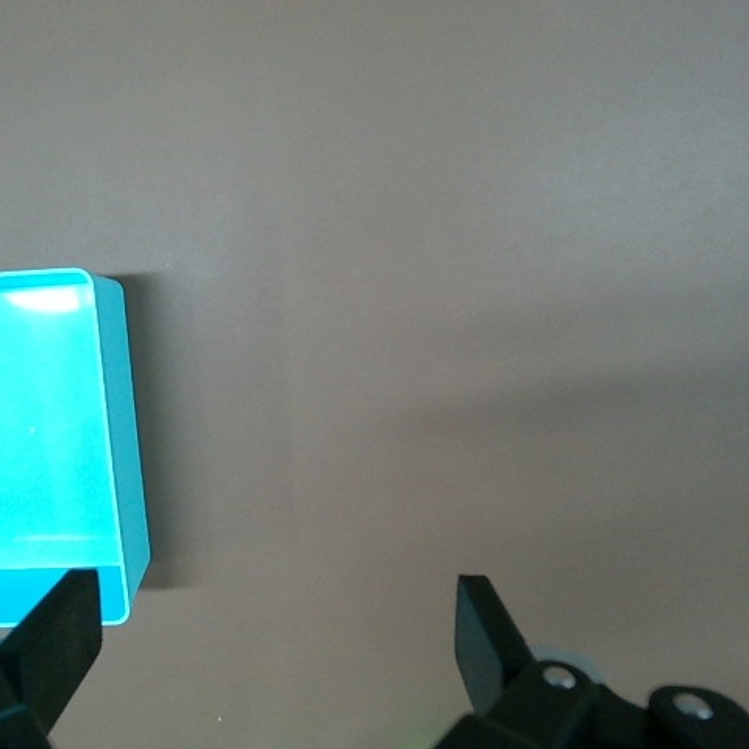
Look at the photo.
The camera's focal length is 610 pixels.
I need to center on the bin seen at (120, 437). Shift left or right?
left
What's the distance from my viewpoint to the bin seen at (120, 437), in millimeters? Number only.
561
